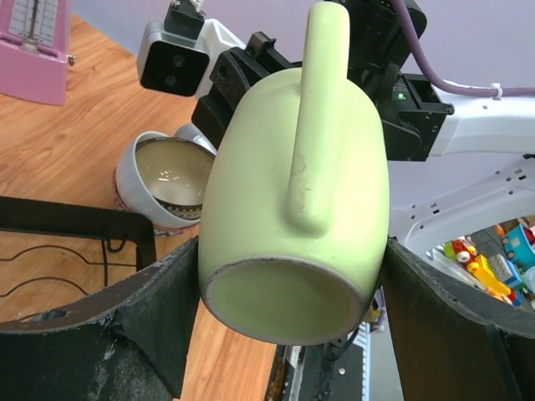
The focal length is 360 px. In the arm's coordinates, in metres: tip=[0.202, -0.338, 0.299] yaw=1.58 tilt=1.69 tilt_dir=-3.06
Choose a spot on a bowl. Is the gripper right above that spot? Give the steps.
Bowl: at (161, 173)
Spot straight below the gripper: (293, 246)
Gap right in the image ≈ -0.056 m
Gap up in the image ≈ 0.248 m
Image right, in the arm's axes = (cos(yaw), sin(yaw)) = (cos(1.58), sin(1.58)) = (-0.009, 1.000)
Image up, in the arm's axes = (-sin(yaw), cos(yaw)) = (-1.000, -0.009)
Move = gap right · image right + gap up · image up = -0.056 · (-0.009, 1.000) + 0.248 · (-1.000, -0.009) = (-0.247, -0.058) m
Goal = tip + move = (0.202, -0.338) + (-0.247, -0.058) = (-0.045, -0.396) m
Distance to move = √((-0.247)² + (-0.058)²) = 0.254 m
Lined up (within 0.02 m)? 0.254 ≥ 0.02, so no
